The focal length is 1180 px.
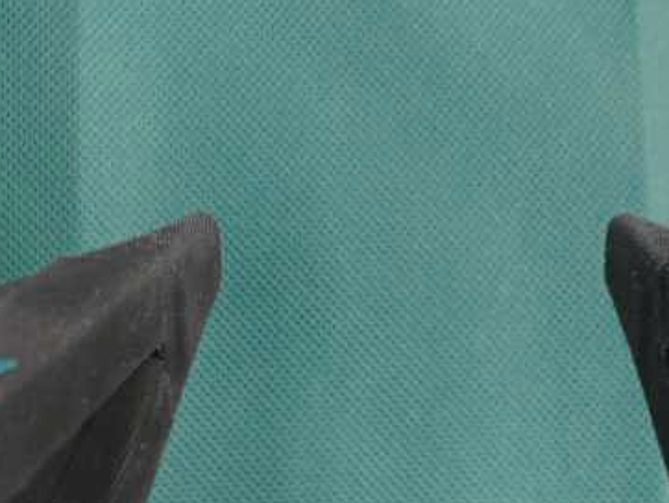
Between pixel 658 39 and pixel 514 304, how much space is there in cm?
6.0

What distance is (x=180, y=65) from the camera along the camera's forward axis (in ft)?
0.75

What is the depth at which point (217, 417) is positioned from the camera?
222 mm

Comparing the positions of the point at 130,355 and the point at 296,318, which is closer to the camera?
the point at 130,355

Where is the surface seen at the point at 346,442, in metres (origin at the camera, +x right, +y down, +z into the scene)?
(0.003, 0.035, 0.222)

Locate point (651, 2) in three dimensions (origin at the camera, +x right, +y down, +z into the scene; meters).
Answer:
(0.063, -0.049, 0.231)

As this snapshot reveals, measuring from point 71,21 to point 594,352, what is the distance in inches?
4.65

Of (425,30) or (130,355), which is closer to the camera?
(130,355)

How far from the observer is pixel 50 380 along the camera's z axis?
0.11 m

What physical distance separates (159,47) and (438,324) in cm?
7.5

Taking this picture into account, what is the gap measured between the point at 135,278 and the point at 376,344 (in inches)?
3.85

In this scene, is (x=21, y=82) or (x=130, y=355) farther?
(x=21, y=82)

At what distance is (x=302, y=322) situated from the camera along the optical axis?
22.4cm

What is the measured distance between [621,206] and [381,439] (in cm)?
6.4

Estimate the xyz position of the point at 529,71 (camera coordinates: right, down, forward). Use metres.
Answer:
(0.038, -0.035, 0.229)

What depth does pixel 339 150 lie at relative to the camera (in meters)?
0.23

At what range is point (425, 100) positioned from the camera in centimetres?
22.8

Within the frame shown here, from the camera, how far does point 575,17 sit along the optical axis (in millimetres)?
230

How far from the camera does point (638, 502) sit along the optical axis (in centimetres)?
22.1

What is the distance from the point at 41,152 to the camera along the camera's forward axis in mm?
227

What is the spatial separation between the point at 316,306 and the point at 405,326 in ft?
0.06
